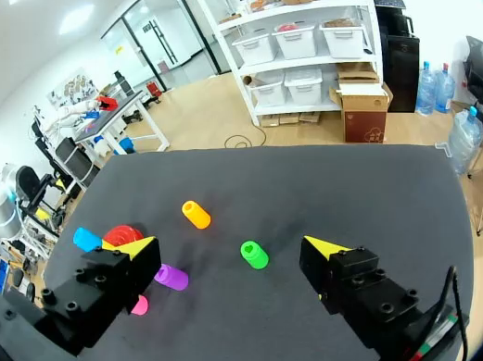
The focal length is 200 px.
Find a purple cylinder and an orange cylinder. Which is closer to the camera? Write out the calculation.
Purple cylinder: at (170, 277), depth: about 24.8 cm
Orange cylinder: at (193, 210), depth: about 32.0 cm
Compare the depths: 24.8 < 32.0
Closer to the camera: purple cylinder
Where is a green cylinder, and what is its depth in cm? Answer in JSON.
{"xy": [252, 252], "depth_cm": 23.1}
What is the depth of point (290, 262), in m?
0.249
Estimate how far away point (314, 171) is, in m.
0.336
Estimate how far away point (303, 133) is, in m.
1.556
